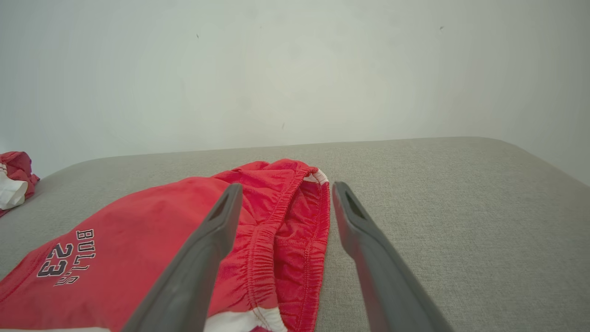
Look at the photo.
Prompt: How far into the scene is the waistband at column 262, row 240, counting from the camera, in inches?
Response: Roughly 6.9 inches.

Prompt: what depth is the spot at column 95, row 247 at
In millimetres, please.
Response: About 233 millimetres.

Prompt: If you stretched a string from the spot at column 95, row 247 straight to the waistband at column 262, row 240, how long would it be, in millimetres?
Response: Best guess: 200 millimetres.

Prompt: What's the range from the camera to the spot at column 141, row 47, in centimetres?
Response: 57.9 centimetres from the camera.

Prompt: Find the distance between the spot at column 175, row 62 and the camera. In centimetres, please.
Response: The spot at column 175, row 62 sits about 58.7 centimetres away.

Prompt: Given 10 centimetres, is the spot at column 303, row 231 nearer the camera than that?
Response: No.

